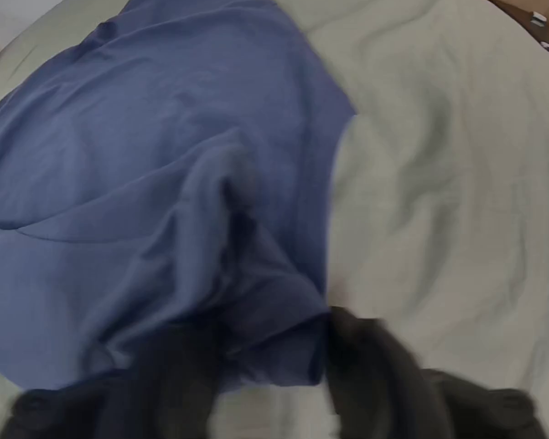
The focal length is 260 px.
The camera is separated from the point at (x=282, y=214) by 14 cm.
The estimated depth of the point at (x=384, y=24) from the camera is 18 cm.
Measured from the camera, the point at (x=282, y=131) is 15 cm away.
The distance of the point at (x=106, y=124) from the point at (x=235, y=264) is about 16 cm.
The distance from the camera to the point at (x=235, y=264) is 13 cm.
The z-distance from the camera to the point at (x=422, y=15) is 19 cm.
